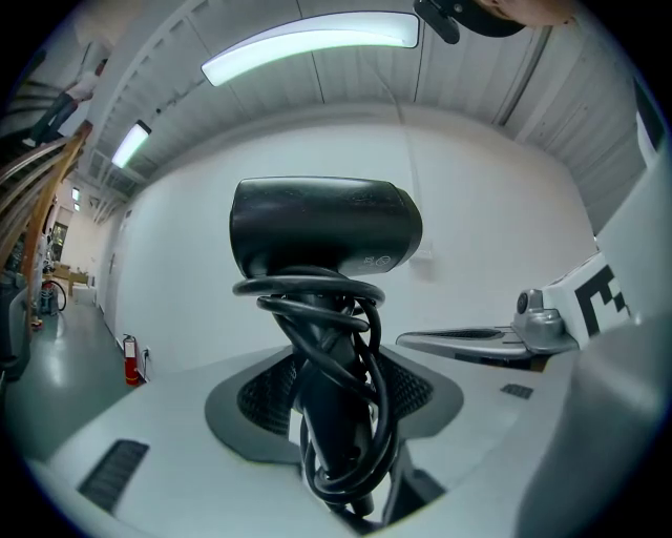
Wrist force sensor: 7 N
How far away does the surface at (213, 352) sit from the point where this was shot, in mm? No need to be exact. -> about 640 millimeters
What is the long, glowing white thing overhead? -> A ceiling light.
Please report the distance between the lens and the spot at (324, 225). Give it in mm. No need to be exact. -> about 90 millimeters
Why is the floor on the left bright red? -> It isn't; the floor is grey.
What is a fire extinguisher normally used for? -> Putting out small fires.
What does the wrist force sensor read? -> 7 N
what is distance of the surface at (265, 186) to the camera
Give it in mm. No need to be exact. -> about 86 millimeters
